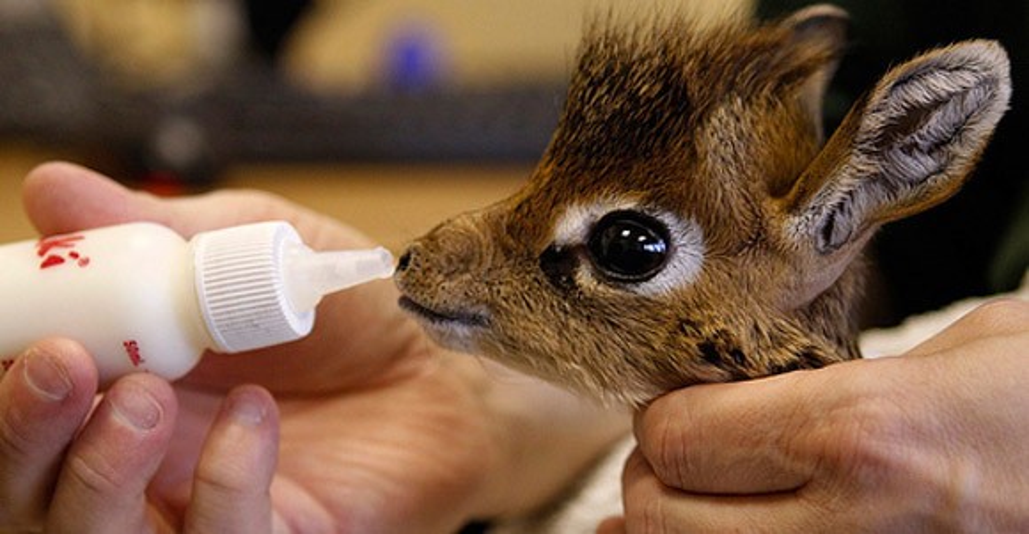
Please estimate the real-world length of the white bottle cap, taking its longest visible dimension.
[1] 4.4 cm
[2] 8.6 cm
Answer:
1
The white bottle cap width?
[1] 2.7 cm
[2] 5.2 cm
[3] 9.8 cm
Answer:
1
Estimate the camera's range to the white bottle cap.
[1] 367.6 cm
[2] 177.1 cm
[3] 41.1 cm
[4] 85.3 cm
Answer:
3
